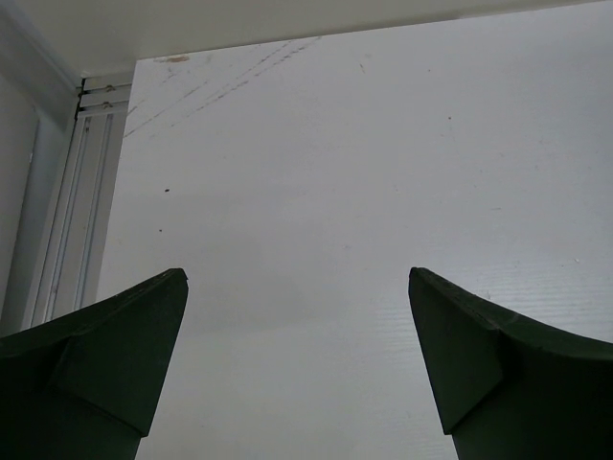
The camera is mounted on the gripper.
depth at the spot at pixel (482,189) = 37.5 cm
depth to the spot at pixel (305,263) = 36.0 cm
sensor-to-spot at pixel (35,104) distance = 53.9 cm
less depth (the spot at pixel (261,385) vs the spot at pixel (484,32)) = the spot at pixel (261,385)
the spot at pixel (259,201) depth from viewpoint = 39.2 cm
range the spot at pixel (484,32) to the spot at pixel (305,263) = 37.2 cm
